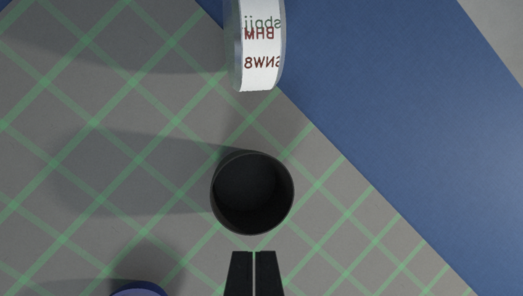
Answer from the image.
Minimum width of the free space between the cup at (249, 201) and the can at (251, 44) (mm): 49
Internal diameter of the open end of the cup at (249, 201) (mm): 67
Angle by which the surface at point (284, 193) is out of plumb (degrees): 5
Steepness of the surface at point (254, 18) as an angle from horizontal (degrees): 2
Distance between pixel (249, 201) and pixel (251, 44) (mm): 153
